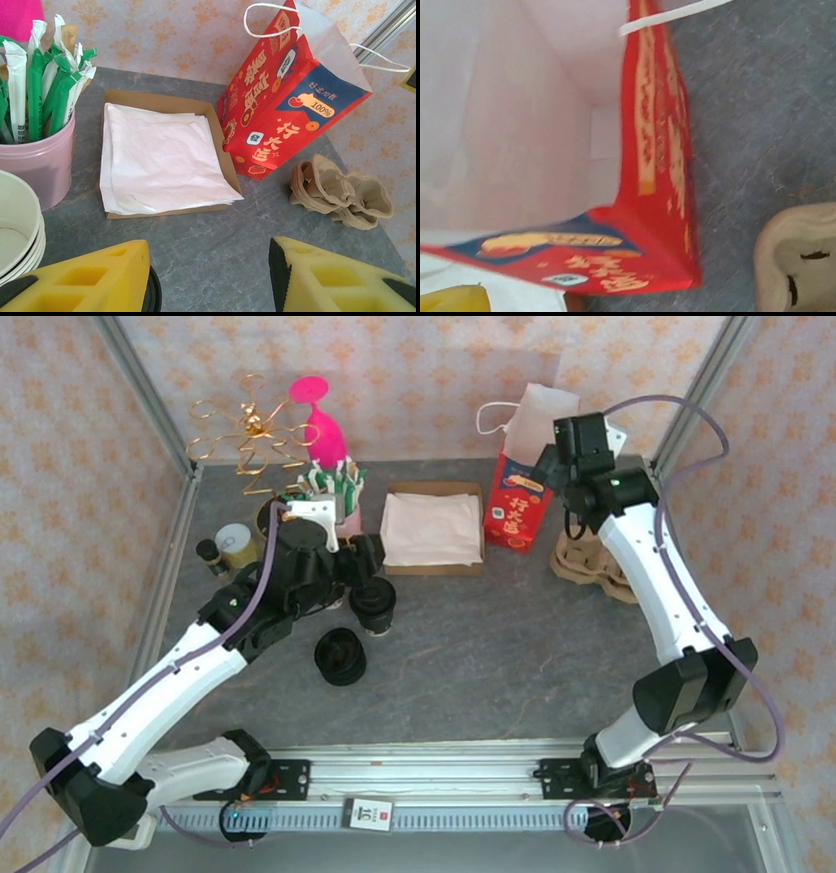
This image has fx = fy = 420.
To center on the carrier at (x=822, y=281), the arm must translate right.
